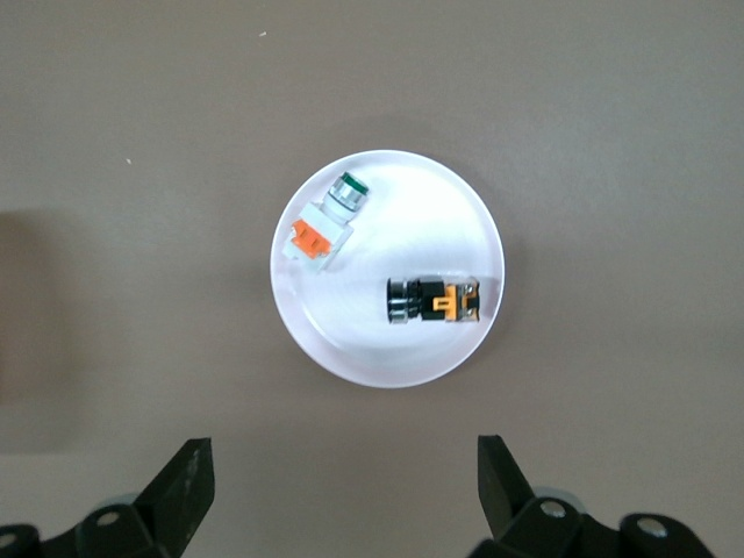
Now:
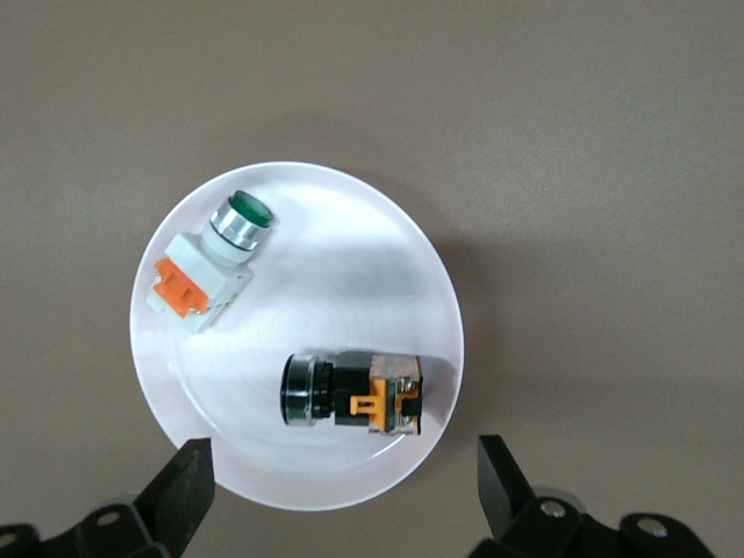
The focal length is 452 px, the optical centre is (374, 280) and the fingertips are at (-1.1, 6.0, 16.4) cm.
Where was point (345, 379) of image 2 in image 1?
[429, 287]
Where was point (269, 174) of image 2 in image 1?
[365, 160]
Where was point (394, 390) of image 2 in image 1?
[461, 292]
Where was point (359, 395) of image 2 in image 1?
[439, 297]
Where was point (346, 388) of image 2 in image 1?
[430, 292]
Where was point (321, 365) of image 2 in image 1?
[411, 282]
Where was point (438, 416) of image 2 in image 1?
[488, 314]
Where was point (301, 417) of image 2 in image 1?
[401, 317]
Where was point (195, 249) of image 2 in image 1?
[320, 211]
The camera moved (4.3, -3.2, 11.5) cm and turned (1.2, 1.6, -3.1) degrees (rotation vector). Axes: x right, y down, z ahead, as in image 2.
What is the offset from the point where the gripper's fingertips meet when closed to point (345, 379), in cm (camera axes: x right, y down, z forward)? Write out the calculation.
In image 1: (429, 287)
Lens distortion: small
Without the rotation = (429, 287) rotated by (-1.2, -1.6, 3.1) degrees = (416, 299)
Shift in y = 299 − 379 = -80 px
Pixels from centre = 299 − 280 = 19 px
Depth = (focal length × move down − pixels from centre × move ahead) / shift = (452 × (-3.2) − 19 × 11.5) / (-80) = (-1446.4 − 218.5) / (-80) = -1664.9 / (-80) = 20.8 cm
Right of the camera = (x − centre x) × depth / focal length = (345 − 374) × 20.8 / 452 = -1.3 cm
Down from the camera = (y − centre y) × depth / focal length = (379 − 280) × 20.8 / 452 = 4.6 cm
Offset = (right, down, depth) − fingertips = (-1.3, 4.6, 20.8) − (-1.1, 6.0, 16.4) = (-0.2, -1.4, 4.4) cm
Between the fingers? no
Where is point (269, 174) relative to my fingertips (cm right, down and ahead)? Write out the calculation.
In image 1: (365, 160)
Lens distortion: small
Without the rotation = (365, 160) rotated by (-1.2, -1.6, 3.1) degrees = (359, 169)
Shift in x = 359 − 269 = 90 px
Pixels from centre = 359 − 374 = -15 px
Depth = (focal length × move right − pixels from centre × move ahead) / shift = (452 × 4.3 − (-15) × 11.5) / 90 = (1943.6 − (-172.5)) / 90 = 2116.1 / 90 = 23.5 cm
Right of the camera = (x − centre x) × depth / focal length = (269 − 374) × 23.5 / 452 = -5.5 cm
Down from the camera = (y − centre y) × depth / focal length = (174 − 280) × 23.5 / 452 = -5.5 cm
Offset = (right, down, depth) − fingertips = (-5.5, -5.5, 23.5) − (-1.1, 6.0, 16.4) = (-4.4, -11.5, 7.1) cm
Between the fingers? no
